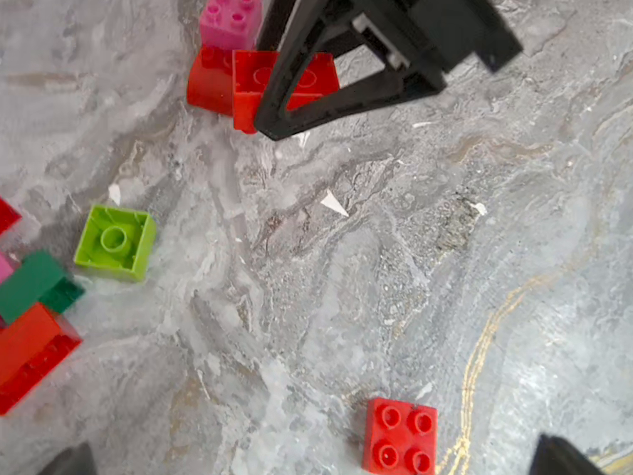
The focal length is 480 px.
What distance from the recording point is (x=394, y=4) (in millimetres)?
150

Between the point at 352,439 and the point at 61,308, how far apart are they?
16.3 centimetres

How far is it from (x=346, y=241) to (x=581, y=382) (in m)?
0.148

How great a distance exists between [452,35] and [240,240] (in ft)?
0.550

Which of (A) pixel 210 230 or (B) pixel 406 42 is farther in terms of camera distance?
(A) pixel 210 230

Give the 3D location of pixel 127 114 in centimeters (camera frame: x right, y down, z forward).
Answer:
(-12.1, -7.5, 30.0)

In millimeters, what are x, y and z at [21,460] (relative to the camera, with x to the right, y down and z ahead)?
(-140, 97, 237)

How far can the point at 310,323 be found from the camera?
0.882 feet

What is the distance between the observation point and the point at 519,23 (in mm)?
353

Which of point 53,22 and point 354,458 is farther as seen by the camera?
point 53,22

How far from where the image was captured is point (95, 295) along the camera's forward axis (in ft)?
0.865

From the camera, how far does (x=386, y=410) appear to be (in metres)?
0.237

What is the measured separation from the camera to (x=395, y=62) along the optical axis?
0.570 ft

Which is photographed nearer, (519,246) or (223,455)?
(223,455)

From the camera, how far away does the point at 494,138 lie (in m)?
0.318

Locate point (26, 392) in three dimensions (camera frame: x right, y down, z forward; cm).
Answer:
(-14.2, 7.0, 24.2)

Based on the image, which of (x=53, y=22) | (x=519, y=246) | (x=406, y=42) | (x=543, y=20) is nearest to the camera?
(x=406, y=42)

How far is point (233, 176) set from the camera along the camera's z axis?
29.3 cm

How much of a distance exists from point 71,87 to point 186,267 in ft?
0.458

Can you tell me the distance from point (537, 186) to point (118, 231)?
255 mm

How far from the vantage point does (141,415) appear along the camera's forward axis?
0.247m

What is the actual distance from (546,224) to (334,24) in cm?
19.9

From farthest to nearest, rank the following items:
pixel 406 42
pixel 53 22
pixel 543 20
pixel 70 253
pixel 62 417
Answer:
pixel 543 20 > pixel 53 22 > pixel 70 253 > pixel 62 417 > pixel 406 42
